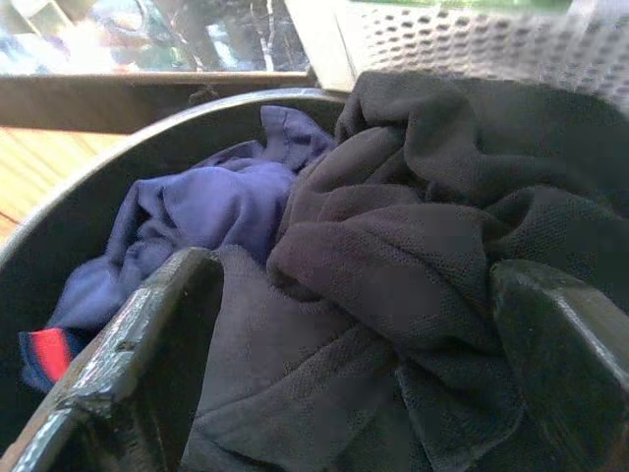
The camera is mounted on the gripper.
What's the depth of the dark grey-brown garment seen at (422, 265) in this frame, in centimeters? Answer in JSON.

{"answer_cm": 9.7}

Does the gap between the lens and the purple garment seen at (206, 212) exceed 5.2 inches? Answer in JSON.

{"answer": true}

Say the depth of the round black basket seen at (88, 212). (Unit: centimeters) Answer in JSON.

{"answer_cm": 25.4}

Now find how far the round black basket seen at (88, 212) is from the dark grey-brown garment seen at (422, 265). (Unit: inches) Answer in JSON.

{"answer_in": 9.2}

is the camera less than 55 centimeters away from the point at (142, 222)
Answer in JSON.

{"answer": true}

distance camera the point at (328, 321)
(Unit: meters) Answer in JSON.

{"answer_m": 0.121}

